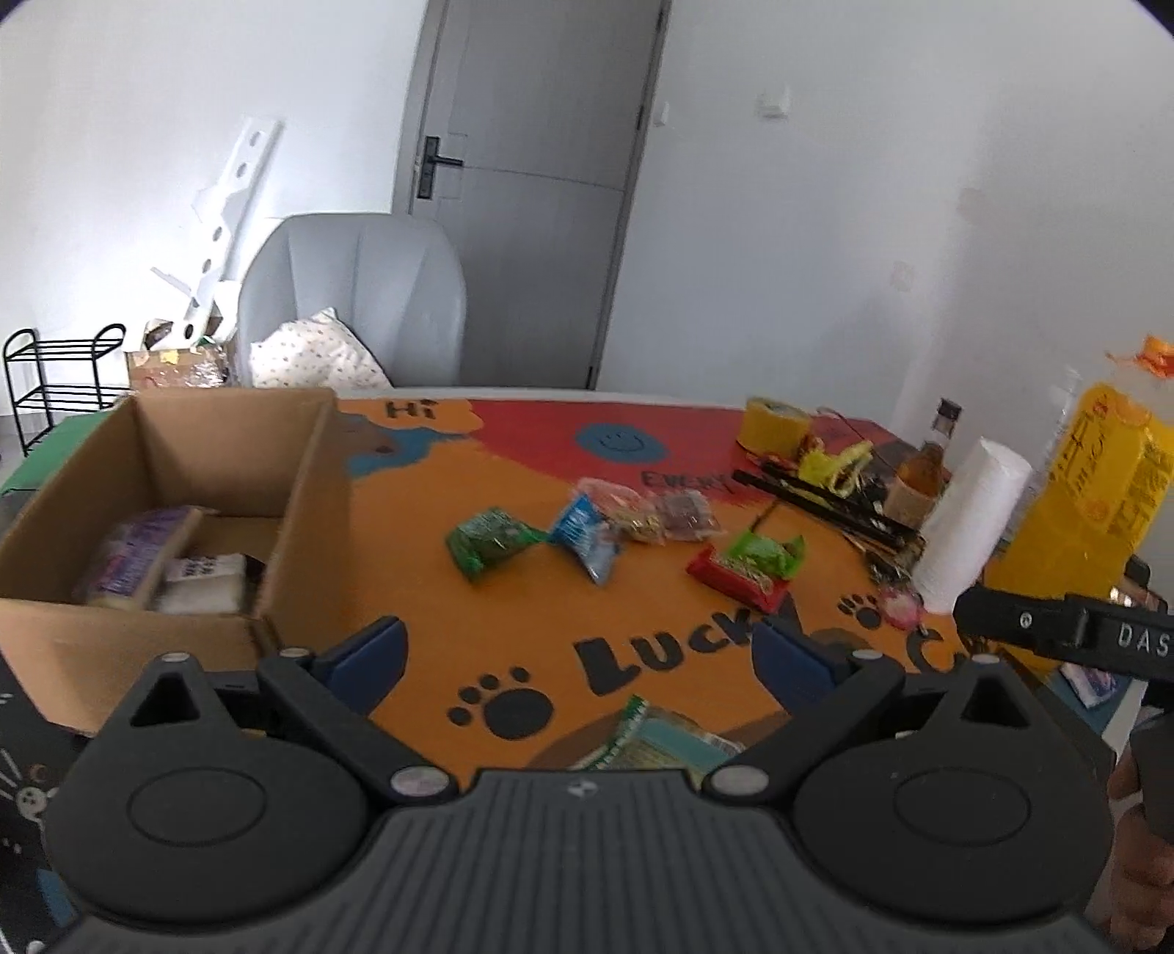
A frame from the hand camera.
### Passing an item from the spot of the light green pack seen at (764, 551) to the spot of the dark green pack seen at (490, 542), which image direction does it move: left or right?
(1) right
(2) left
(2) left

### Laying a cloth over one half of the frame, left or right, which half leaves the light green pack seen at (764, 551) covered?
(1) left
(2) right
(2) right

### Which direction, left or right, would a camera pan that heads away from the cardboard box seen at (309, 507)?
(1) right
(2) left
(1) right

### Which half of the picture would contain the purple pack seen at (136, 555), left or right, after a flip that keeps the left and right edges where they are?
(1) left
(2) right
(1) left

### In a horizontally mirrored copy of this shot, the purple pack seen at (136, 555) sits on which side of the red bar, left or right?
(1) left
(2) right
(2) right

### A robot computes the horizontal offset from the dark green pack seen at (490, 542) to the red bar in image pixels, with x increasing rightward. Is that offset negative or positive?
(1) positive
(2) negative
(1) positive

